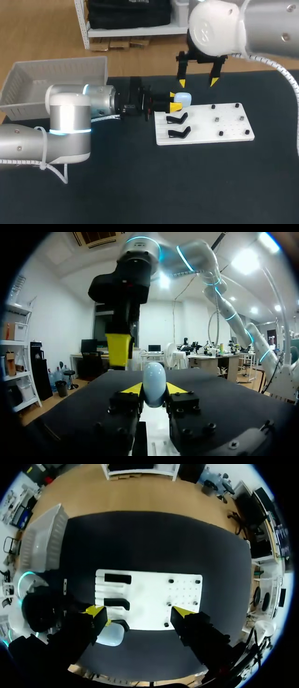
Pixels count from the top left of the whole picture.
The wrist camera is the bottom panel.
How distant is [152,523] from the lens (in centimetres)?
26.1

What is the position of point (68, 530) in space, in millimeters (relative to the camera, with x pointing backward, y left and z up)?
(-261, 277, 157)

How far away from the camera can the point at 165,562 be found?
0.841 ft

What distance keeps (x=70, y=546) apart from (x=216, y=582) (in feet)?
1.63

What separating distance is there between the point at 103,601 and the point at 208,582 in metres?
0.31

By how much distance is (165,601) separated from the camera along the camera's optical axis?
0.809 feet

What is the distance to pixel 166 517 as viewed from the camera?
0.26 meters

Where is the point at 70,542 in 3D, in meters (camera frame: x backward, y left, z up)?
(-0.258, 0.251, 0.104)

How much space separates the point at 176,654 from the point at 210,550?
0.38 meters

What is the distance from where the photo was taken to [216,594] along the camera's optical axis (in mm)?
253

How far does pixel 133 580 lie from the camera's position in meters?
0.25

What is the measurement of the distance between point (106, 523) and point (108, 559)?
0.386 feet

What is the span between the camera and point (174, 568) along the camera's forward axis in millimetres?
256

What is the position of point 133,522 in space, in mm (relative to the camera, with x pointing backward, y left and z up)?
(-261, 29, 147)

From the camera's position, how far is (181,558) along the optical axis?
25.7 centimetres

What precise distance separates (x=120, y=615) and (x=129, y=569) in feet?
0.41

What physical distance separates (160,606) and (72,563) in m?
0.29

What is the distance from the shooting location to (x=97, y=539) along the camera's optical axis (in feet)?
0.85
